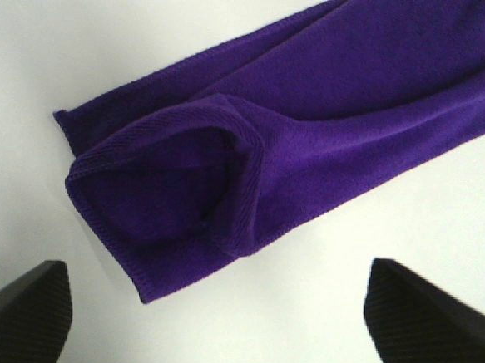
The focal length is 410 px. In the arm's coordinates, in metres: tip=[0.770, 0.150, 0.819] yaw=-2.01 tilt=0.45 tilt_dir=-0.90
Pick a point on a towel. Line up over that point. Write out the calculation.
Towel: at (214, 154)
Going straight down, the gripper lands at: (179, 251)
Offset right in the image: about 0.017 m
Offset up in the image: about 0.049 m
Image right, in the arm's axes = (cos(yaw), sin(yaw)) = (cos(-2.01), sin(-2.01)) = (-0.425, -0.905)
Image up, in the arm's axes = (-sin(yaw), cos(yaw)) = (0.905, -0.425)
Move = offset right * image right + offset up * image up = 0.017 * (-0.425, -0.905) + 0.049 * (0.905, -0.425) = (0.037, -0.036) m
New position = tip + move = (0.770, 0.150) + (0.037, -0.036) = (0.807, 0.114) m
Distance to move = sqrt(0.037^2 + (-0.036)^2) = 0.052 m
Lined up already (within 0.02 m)? 0.052 >= 0.02, so no
